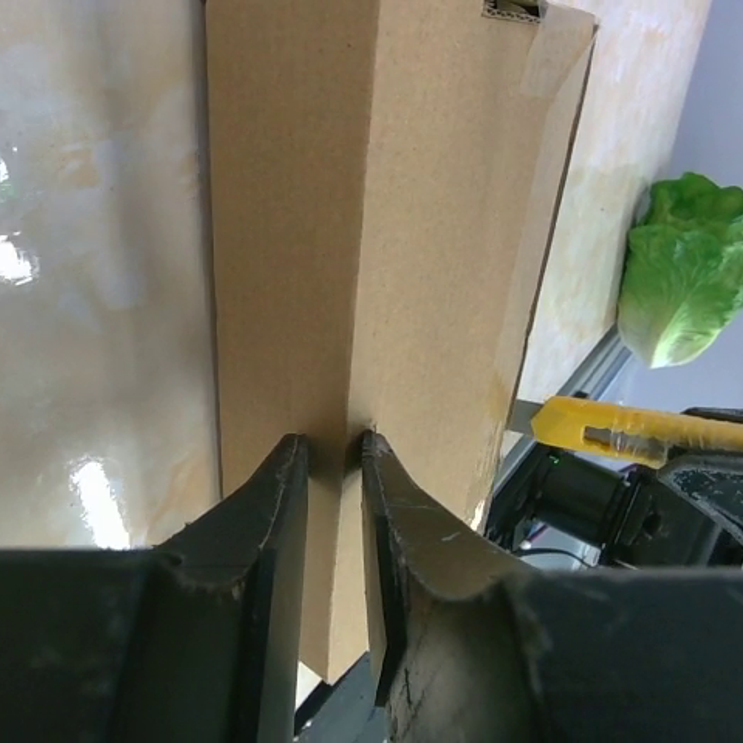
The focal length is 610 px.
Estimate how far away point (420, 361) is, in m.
0.154
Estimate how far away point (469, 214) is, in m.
0.147
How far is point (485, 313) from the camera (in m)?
0.177
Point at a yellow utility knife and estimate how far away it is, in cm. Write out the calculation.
Position in the image: (590, 426)
Edges: (658, 466), (666, 414)
Span in pixels = √((666 - 658)² + (466 - 414)²) = 53 px
Physical span ≈ 1.7 cm
Distance from the camera = focal length · physical span / span in pixels = 610 · 1.7 / 53 = 19.6 cm
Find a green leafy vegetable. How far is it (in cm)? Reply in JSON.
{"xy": [697, 267], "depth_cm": 47.4}
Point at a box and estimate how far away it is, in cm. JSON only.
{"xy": [390, 138], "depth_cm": 11.4}
